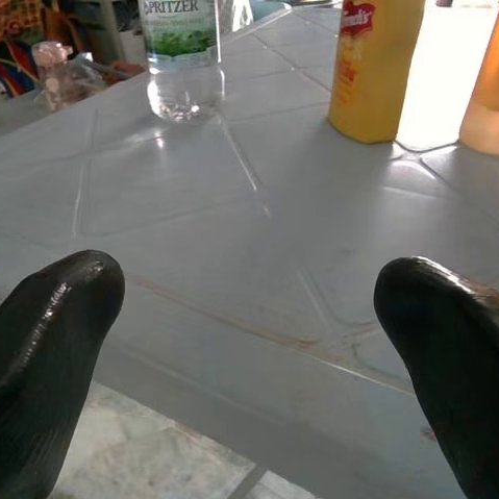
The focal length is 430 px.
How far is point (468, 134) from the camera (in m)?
0.29
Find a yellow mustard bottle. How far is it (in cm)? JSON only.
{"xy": [373, 66], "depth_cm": 27.6}
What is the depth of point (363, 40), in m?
0.28
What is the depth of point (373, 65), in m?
0.28
